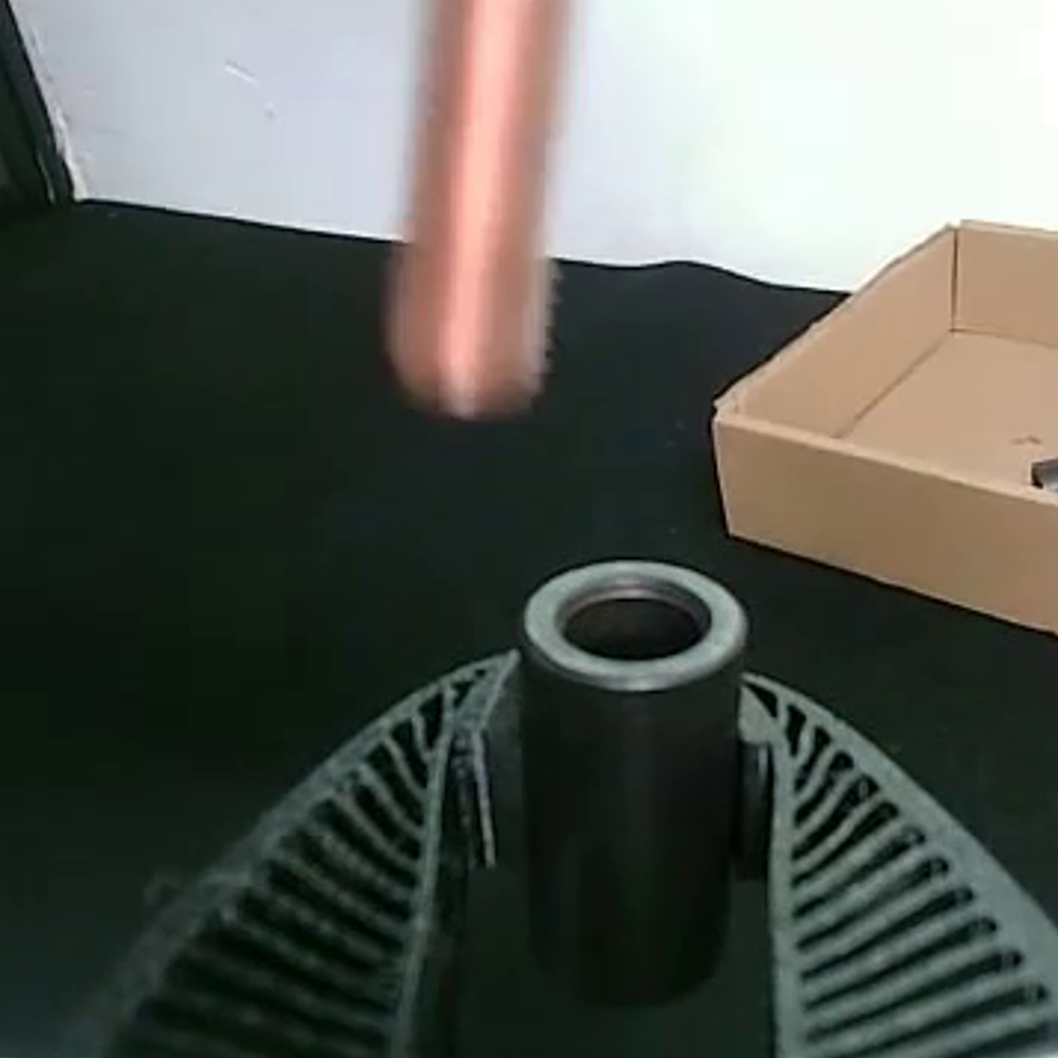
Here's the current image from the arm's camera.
- Would a ruler show the sleeve near (629,831) as wider than 0.36 inches? Write 1 for yes and 0 for no.
- 1
